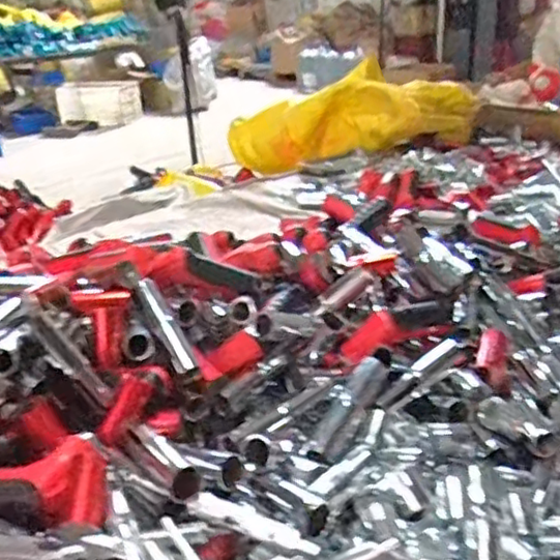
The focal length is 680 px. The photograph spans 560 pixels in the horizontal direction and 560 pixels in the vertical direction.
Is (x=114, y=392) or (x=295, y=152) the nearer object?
(x=114, y=392)

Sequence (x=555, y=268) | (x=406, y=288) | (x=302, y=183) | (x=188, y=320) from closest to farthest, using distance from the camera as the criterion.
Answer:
(x=188, y=320) → (x=406, y=288) → (x=555, y=268) → (x=302, y=183)

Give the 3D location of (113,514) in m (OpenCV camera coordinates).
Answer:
(-0.123, 0.174, 0.503)

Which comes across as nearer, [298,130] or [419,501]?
[419,501]

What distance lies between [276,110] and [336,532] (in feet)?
5.347

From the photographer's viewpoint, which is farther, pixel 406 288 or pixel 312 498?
pixel 406 288

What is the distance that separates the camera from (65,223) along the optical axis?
1690 millimetres

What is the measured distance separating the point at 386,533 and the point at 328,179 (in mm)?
1197

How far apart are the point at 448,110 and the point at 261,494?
4.342 feet

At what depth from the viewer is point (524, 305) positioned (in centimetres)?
82.7

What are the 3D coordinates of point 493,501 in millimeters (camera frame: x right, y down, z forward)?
(175, 182, 555)

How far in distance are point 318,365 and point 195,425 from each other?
0.472ft

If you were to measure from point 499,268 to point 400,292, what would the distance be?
141mm

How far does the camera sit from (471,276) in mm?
839

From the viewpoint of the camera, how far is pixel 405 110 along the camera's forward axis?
1.661 metres

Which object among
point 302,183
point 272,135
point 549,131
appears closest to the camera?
point 302,183

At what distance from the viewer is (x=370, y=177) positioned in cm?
149.0

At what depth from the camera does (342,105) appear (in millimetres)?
1825

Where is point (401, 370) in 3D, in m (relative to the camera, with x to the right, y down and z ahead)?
(0.120, 0.089, 0.672)

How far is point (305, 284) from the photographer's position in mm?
825

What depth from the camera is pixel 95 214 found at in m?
1.696

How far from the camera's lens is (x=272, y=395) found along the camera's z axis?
712 millimetres

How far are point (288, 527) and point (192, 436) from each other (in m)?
0.194
